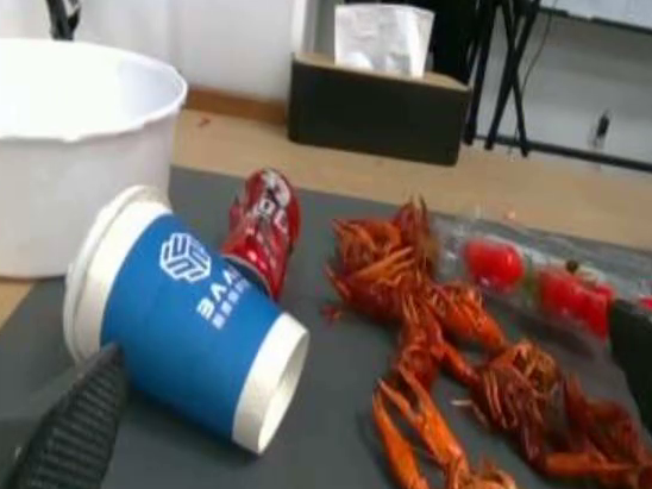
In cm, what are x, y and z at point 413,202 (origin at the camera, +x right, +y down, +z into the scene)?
(8.1, -2.8, 55.1)

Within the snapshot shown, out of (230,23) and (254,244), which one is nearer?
(254,244)

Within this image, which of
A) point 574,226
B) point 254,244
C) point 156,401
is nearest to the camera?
point 156,401

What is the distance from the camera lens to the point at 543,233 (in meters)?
0.64

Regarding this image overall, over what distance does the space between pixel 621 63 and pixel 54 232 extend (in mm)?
2854

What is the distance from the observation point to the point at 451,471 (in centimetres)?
29.4

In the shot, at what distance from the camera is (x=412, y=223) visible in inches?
20.40

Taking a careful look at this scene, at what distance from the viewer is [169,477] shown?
29.1 centimetres

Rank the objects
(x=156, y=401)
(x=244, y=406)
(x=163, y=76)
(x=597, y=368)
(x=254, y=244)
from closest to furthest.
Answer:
(x=244, y=406) < (x=156, y=401) < (x=254, y=244) < (x=597, y=368) < (x=163, y=76)

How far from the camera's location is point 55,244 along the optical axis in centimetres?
40.6

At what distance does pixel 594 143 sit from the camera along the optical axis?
2848 mm

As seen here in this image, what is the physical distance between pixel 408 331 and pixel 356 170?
32.3 cm

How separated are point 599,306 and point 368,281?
0.561 ft

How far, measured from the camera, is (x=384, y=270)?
17.92 inches

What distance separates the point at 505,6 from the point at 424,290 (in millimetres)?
1764

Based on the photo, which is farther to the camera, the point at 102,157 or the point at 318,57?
the point at 318,57

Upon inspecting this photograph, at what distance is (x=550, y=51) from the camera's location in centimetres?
271.3

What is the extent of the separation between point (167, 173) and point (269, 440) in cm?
22.0

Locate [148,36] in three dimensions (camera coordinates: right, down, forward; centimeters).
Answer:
(-25.0, -21.8, 82.4)

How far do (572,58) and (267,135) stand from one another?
2367 mm

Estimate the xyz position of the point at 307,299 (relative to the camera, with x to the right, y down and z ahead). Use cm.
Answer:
(-1.5, 3.3, 45.2)

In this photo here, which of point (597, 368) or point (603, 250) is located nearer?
point (597, 368)

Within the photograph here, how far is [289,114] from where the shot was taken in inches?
28.96
